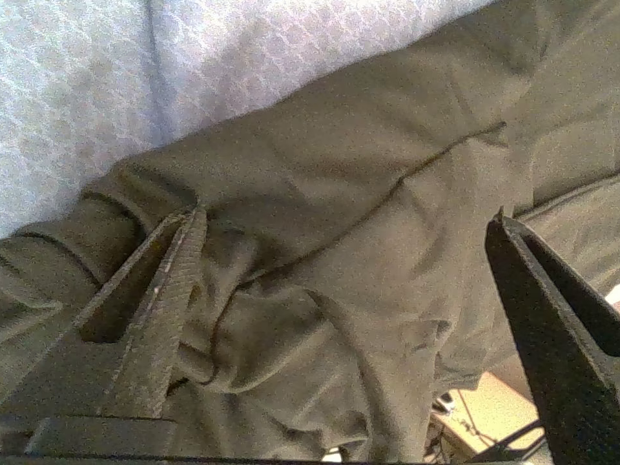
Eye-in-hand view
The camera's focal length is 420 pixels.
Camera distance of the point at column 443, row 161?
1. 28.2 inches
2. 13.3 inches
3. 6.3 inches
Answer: 3
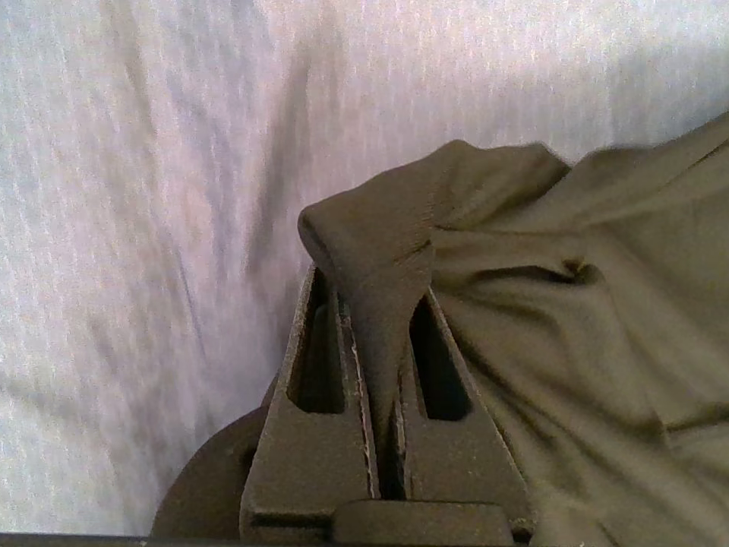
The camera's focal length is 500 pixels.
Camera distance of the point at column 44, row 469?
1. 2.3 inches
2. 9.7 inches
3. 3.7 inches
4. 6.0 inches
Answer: 4
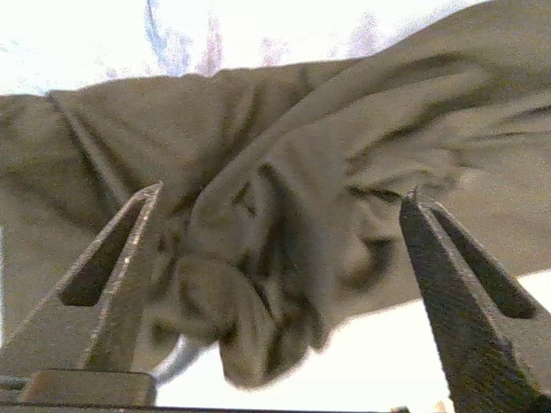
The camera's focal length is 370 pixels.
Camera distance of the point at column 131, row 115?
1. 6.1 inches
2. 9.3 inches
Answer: 1
